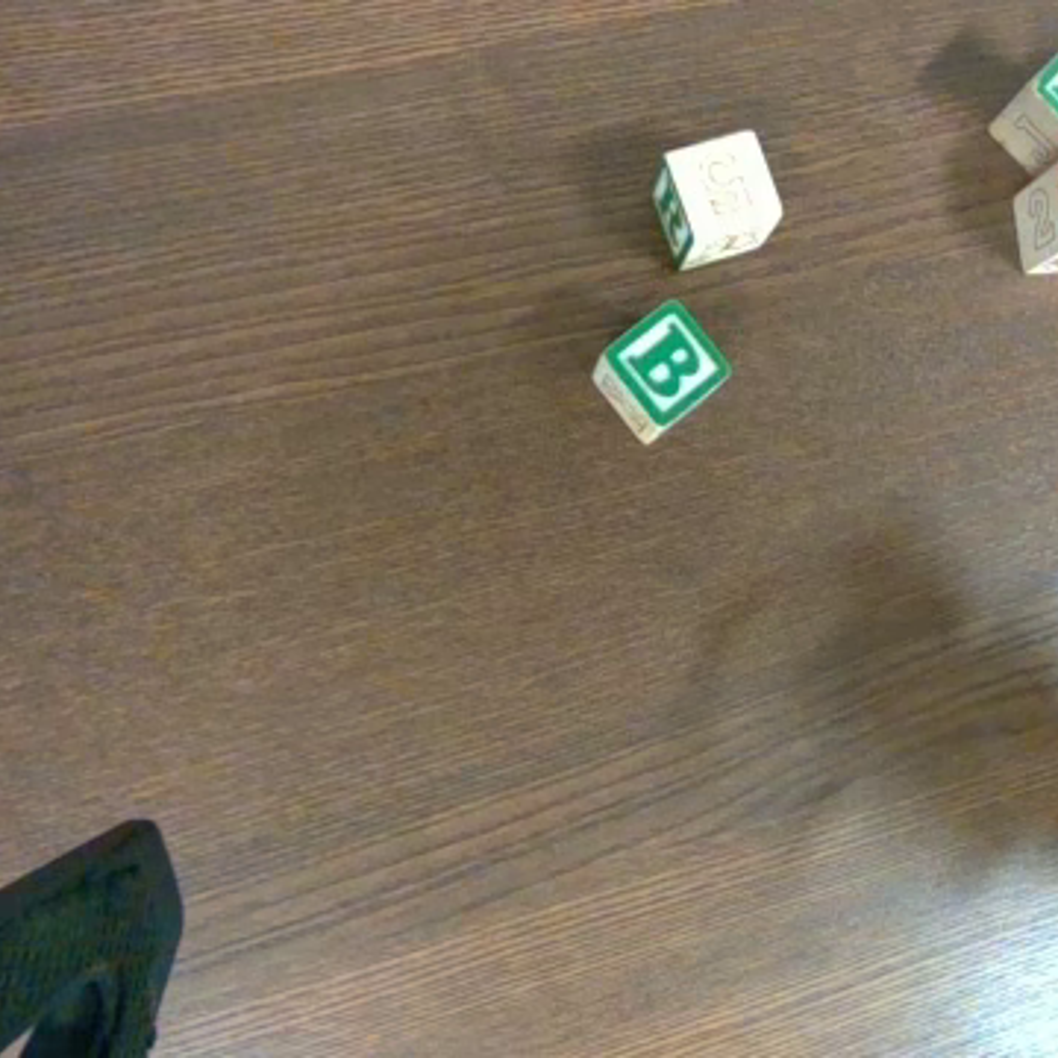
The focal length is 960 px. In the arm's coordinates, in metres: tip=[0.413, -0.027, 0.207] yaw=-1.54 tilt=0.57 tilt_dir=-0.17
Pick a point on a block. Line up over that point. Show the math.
Block: pixel (718, 195)
Where the gripper would land: (562, 703)
Error right in the picture: about 0.045 m
Error up in the picture: about 0.160 m
Picture right, in the arm's axes = (cos(yaw), sin(yaw)) = (cos(-1.54), sin(-1.54)) = (0.031, -1.000)
Picture up, in the arm's axes = (-sin(yaw), cos(yaw)) = (1.000, 0.031)
Move = error right * picture right + error up * picture up = 0.045 * (0.031, -1.000) + 0.160 * (1.000, 0.031) = (0.161, -0.040) m
Goal = tip + move = (0.413, -0.027) + (0.161, -0.040) = (0.574, -0.067) m
Distance to move = sqrt(0.161^2 + (-0.040)^2) = 0.166 m
Lined up before moving (within 0.02 m)? 0.166 >= 0.02, so no
